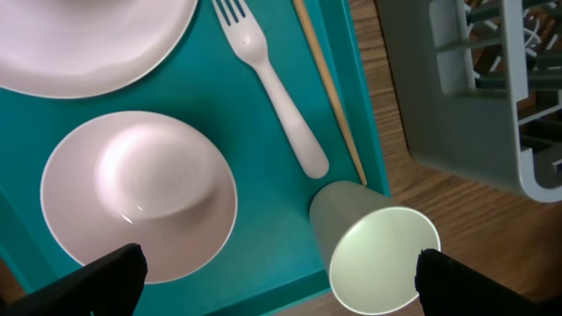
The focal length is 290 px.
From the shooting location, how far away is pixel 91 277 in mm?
69

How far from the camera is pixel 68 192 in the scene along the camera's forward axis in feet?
0.62

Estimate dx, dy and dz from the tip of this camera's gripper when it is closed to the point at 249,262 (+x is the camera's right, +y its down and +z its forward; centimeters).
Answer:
(-2.9, 6.1, 16.6)

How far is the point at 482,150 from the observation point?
17.8 cm

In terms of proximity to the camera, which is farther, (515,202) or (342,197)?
(515,202)

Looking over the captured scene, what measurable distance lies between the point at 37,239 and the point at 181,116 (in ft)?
0.50

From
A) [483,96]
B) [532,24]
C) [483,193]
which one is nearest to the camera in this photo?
[483,96]

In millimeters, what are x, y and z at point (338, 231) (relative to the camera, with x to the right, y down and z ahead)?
(36, 45, 179)

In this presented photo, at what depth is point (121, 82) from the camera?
191mm

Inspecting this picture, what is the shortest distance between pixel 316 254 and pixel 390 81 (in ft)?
0.56

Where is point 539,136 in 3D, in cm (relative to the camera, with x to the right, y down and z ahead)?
(20.8, -1.8, 22.8)

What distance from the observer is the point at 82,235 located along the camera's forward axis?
0.19 m

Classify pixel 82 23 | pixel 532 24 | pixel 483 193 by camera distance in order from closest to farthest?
pixel 82 23
pixel 532 24
pixel 483 193

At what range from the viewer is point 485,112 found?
0.545ft

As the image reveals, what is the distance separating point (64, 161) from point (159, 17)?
0.367 feet

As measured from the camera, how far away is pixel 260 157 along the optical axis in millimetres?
237

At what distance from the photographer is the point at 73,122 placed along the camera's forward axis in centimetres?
20.9

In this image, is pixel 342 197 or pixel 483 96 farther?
pixel 342 197

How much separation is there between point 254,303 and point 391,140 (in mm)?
196

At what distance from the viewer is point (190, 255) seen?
0.679 feet

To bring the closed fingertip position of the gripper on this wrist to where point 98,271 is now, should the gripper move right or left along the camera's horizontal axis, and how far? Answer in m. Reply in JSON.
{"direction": "left", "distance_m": 0.046}

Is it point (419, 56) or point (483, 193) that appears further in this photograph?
point (483, 193)

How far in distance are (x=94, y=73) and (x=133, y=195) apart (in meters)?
0.09

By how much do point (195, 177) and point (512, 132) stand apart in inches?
8.27

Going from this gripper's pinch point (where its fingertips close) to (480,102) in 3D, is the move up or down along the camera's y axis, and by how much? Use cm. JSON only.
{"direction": "up", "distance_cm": 6.7}

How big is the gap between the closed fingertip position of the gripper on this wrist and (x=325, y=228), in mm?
110

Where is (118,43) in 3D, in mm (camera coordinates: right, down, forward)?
(-113, -80, 195)
